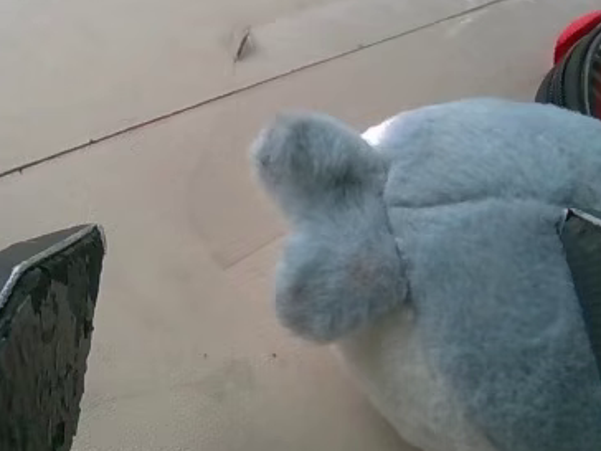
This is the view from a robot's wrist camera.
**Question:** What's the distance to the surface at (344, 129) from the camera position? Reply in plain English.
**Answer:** Somewhere near 0.107 m.

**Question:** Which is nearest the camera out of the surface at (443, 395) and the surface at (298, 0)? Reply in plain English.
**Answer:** The surface at (443, 395) is in front.

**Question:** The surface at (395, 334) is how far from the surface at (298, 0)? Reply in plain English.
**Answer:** Close to 0.141 m.

